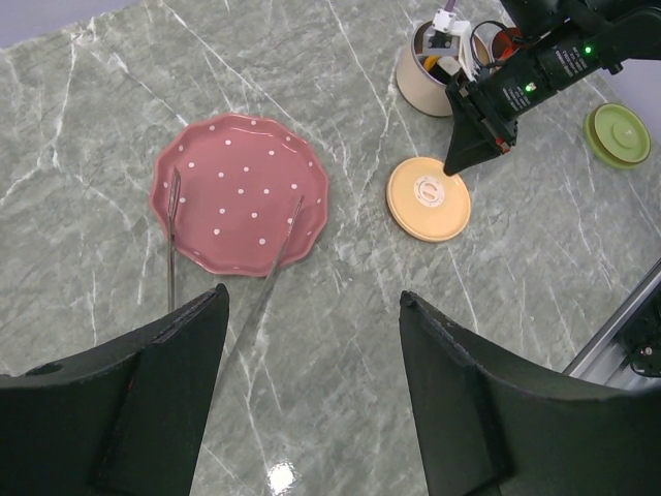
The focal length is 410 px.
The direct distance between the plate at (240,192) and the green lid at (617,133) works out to 0.60 m.
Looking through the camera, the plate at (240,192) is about 0.46 m away.
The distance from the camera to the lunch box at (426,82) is 0.52 m.
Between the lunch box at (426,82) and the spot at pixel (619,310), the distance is 0.41 m.
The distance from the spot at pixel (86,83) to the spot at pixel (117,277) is 0.24 m.
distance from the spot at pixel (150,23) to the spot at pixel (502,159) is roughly 0.51 m
